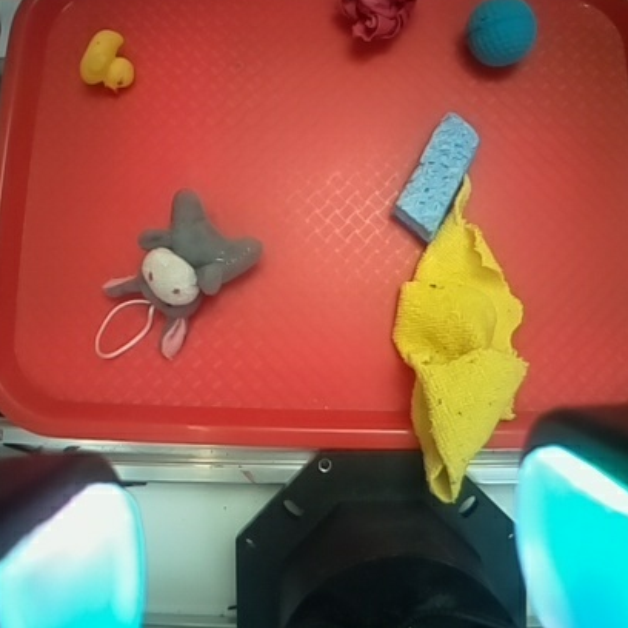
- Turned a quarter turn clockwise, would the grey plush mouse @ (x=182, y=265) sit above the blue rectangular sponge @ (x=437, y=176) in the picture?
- Yes.
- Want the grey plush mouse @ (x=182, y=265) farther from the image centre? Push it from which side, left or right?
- Right.
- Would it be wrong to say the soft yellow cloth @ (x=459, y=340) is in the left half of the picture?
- Yes.
